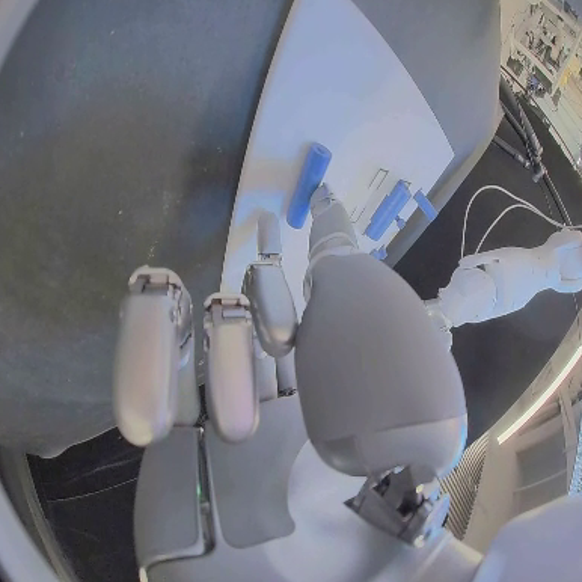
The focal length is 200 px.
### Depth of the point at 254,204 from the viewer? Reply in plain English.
The depth is 0.127 metres.

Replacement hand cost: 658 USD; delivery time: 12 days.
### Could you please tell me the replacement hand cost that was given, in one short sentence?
The replacement hand cost is 658 USD.

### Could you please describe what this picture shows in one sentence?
A silvery-grey robotic hand is reaching towards a blue cylindrical object on a white surface, with more blue pieces nearby and another robotic arm to the right.

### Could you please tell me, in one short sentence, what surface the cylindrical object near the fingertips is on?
It is on a flat white surface.

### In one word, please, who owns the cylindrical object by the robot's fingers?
Unknown.

